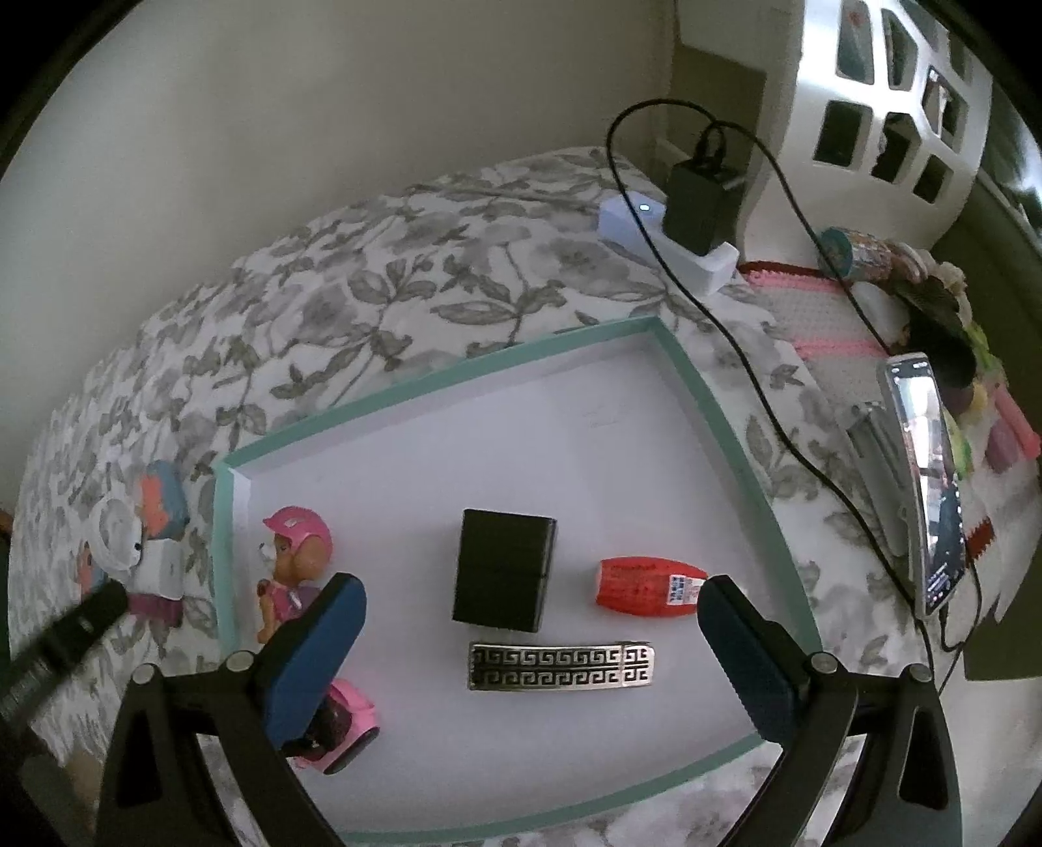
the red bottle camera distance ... 16.8 cm.
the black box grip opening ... 4.0 cm.
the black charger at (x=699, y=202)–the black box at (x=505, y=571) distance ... 25.7 cm.
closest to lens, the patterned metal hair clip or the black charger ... The patterned metal hair clip.
